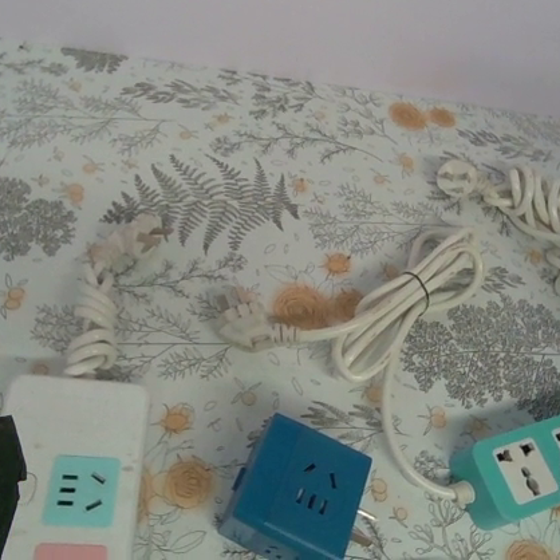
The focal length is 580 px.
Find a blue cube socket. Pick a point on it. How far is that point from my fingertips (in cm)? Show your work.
Where the fingertips would meet: at (288, 446), depth ~ 9.5 cm
Blue cube socket: at (300, 480), depth ~ 29.8 cm
Ahead = object depth - fingertip depth = 29.8 - 9.5 = 20.3 cm
Right of the fingertips ~ 1.0 cm
Down from the fingertips ~ 9.1 cm
Total distance = sqrt(ahead**2 + right**2 + down**2) = sqrt(20.3**2 + 1.0**2 + 9.1**2) = 22.3 cm
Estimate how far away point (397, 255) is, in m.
0.479
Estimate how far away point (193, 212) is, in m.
0.456
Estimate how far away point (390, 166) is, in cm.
53.8
